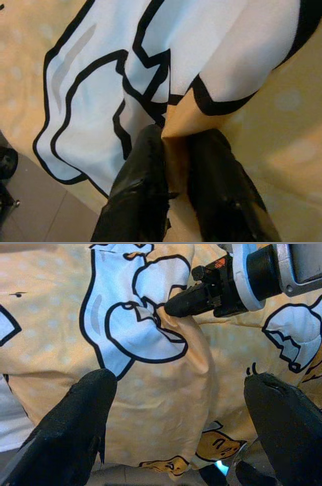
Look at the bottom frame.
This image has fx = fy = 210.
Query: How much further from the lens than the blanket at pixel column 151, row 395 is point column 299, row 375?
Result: 0.078 m
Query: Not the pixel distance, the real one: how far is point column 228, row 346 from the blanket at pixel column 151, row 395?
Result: 0.139 m
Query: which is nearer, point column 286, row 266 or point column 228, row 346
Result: point column 286, row 266
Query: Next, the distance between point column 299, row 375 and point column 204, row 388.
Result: 0.187 m
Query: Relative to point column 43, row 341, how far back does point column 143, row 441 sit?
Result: 0.072 m
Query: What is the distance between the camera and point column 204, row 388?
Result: 0.301 m
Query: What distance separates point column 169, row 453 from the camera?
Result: 0.353 m
